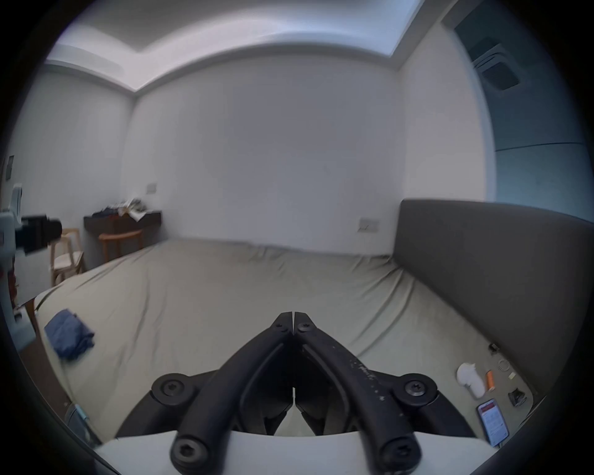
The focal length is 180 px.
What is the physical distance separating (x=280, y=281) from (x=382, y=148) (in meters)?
1.288

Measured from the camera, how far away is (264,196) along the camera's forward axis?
4.528 feet

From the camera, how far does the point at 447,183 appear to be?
2.463ft

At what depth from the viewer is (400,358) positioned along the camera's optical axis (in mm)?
374

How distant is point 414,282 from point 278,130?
147.5cm

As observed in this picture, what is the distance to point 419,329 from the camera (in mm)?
482

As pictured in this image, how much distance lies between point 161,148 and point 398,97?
240.5 cm

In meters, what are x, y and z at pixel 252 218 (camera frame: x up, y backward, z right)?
(0.163, -1.424, -0.367)

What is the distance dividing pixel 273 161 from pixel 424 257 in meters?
1.282

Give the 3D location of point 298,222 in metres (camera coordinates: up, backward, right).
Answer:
(0.125, -1.399, 0.012)

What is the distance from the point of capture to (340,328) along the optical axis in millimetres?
527

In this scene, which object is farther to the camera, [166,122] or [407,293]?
[166,122]

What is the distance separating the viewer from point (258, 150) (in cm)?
130.4

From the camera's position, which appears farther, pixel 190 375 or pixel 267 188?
pixel 267 188

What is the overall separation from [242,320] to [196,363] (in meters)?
0.226

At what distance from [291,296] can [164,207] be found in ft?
5.384

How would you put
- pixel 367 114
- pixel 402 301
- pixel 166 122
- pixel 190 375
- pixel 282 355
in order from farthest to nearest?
pixel 166 122, pixel 367 114, pixel 402 301, pixel 190 375, pixel 282 355

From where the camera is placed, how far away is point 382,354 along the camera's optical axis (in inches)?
15.77

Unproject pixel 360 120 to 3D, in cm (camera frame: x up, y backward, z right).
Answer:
(97.1, -118.1, 52.3)

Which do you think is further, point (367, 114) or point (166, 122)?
point (166, 122)

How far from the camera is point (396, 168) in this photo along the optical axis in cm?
123.8

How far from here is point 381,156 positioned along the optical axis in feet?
4.037

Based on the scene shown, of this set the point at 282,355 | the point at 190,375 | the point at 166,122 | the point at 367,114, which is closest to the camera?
the point at 282,355
